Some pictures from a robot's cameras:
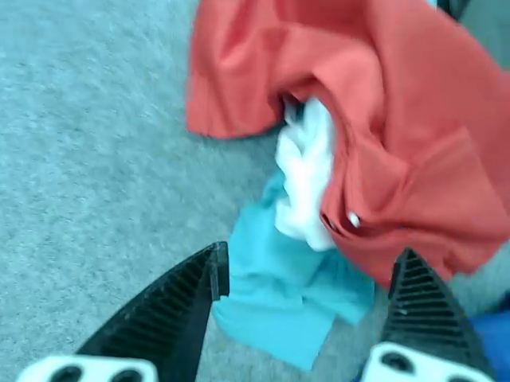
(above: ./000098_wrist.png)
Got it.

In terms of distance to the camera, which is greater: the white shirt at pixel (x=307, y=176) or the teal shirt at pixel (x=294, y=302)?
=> teal shirt
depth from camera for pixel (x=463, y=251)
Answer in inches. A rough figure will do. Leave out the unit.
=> 8
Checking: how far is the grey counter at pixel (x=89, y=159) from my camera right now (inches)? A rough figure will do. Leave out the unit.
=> 11
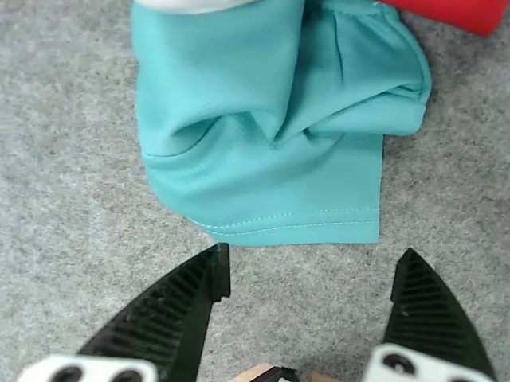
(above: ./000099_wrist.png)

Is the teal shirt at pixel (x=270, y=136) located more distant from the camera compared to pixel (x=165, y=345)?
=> yes
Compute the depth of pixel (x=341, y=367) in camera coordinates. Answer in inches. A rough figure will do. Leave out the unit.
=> 8
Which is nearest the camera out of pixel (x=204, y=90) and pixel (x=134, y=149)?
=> pixel (x=204, y=90)
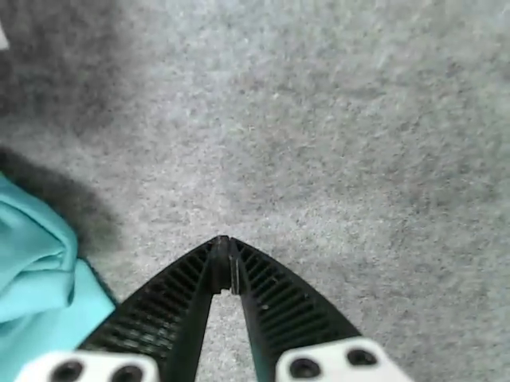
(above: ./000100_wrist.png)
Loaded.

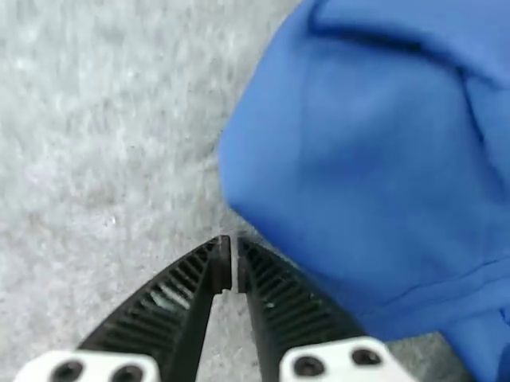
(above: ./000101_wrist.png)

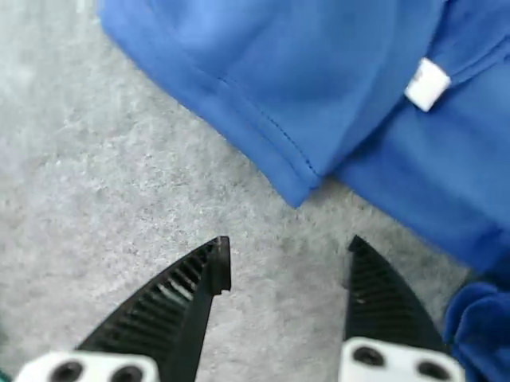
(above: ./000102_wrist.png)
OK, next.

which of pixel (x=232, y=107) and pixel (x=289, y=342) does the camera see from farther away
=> pixel (x=289, y=342)
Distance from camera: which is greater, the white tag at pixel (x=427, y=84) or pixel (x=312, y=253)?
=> pixel (x=312, y=253)
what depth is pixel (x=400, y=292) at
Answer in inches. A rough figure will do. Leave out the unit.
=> 4
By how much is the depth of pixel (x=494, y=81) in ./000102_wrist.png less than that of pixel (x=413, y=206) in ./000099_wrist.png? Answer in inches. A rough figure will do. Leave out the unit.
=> 2
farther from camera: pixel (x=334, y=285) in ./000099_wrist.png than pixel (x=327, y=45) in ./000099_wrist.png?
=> yes
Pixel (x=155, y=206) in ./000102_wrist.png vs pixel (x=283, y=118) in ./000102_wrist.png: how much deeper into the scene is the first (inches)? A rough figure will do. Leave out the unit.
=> 1
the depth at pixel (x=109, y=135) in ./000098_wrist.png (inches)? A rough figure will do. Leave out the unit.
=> 11
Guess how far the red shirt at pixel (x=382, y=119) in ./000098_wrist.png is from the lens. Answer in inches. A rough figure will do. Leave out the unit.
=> 9
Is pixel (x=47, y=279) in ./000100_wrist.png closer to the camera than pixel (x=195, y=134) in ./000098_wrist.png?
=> yes
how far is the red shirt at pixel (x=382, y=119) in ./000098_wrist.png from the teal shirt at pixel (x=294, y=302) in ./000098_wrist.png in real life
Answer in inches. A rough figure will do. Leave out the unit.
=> 6
